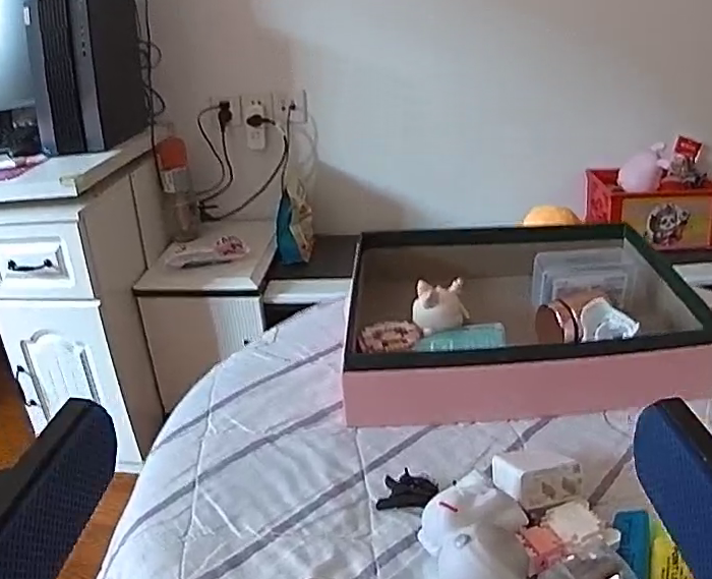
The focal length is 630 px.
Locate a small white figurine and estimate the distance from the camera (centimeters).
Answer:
(438, 303), 49.0 centimeters

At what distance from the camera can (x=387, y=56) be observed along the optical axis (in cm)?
149.6

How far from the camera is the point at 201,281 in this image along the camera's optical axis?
1372mm

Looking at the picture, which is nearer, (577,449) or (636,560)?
(636,560)

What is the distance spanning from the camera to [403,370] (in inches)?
16.64

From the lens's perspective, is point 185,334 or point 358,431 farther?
point 185,334

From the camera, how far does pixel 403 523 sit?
348 mm

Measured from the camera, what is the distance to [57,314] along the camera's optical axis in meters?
1.233

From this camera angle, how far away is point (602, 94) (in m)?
1.496

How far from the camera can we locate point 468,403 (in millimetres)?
429

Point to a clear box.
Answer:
(578, 277)

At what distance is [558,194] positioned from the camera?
5.289 feet

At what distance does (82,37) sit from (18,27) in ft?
1.176

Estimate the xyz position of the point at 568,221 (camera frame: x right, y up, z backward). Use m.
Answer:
(0.478, 0.148, -1.351)

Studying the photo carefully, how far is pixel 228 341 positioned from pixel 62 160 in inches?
21.96

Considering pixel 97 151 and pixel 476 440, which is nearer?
pixel 476 440

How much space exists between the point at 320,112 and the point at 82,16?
653 mm

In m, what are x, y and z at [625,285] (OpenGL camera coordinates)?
(0.237, 0.000, -0.519)

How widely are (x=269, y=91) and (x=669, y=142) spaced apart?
1.097m
